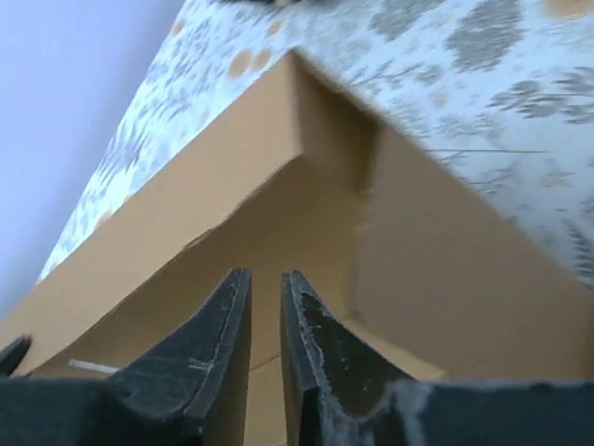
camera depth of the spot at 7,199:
79.8 cm.
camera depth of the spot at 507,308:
22.3 cm.
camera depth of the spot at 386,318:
17.5 cm.
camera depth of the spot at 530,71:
36.3 cm.
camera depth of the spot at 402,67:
44.7 cm.
